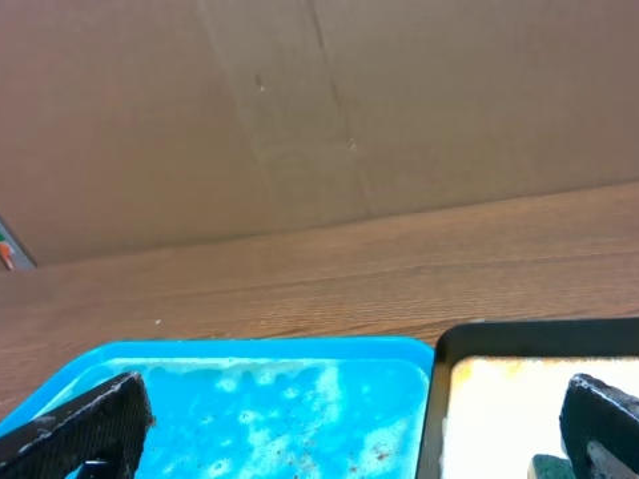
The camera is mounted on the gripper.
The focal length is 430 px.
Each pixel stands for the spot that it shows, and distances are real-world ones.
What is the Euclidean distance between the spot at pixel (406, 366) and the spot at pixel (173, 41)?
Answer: Around 528 mm, point to point.
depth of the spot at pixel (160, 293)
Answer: 635 mm.
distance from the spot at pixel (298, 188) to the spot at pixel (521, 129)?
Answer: It's about 324 mm.
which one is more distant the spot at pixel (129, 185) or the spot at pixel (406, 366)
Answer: My answer is the spot at pixel (129, 185).
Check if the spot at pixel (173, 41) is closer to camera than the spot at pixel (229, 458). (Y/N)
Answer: N.
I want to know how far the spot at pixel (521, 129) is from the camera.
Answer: 533 mm.
